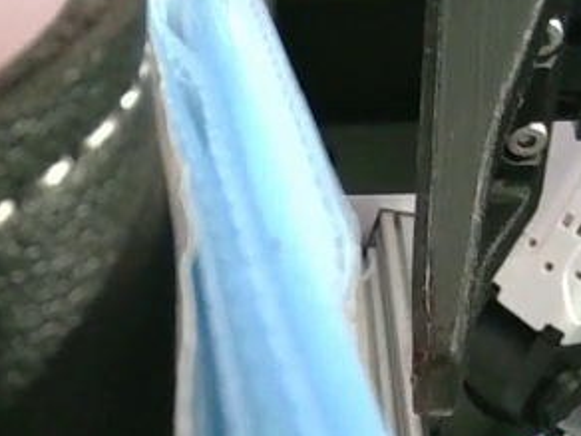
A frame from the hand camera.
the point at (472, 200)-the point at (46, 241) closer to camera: point at (46, 241)
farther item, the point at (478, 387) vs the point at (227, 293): point at (478, 387)
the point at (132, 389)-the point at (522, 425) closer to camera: point at (132, 389)
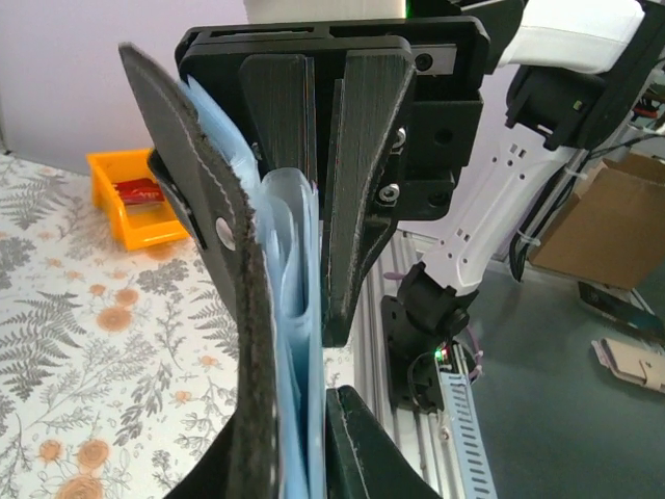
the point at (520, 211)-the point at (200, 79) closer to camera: point at (200, 79)
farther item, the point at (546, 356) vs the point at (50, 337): point at (546, 356)
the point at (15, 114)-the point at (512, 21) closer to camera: point at (512, 21)
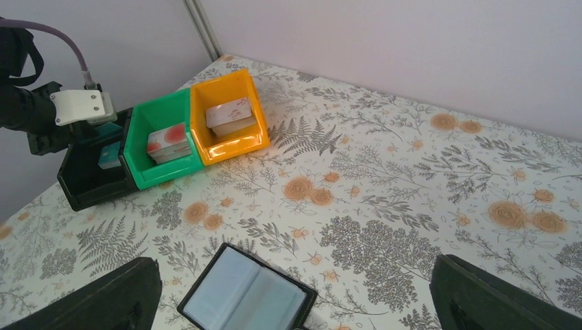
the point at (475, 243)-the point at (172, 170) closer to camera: point at (475, 243)
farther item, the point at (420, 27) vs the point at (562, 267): point at (420, 27)
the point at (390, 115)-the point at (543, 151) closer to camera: point at (543, 151)
